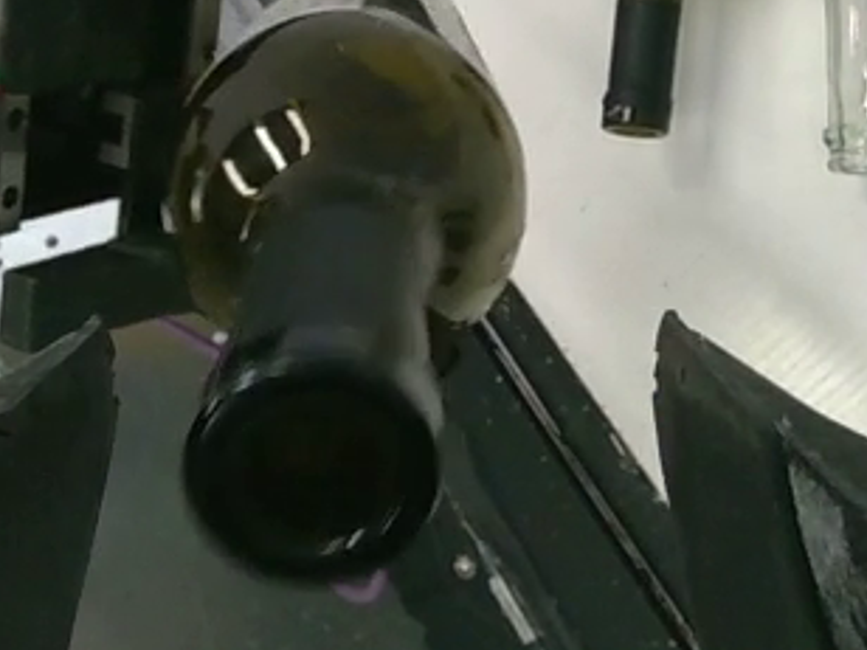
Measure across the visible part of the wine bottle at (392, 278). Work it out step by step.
True span ~ 6.3 cm
Edges: (187, 278), (508, 278)
Span in pixels = 508 - 187 = 321 px
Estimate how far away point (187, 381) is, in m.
0.712
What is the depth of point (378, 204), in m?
0.172
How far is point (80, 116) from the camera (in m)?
0.303
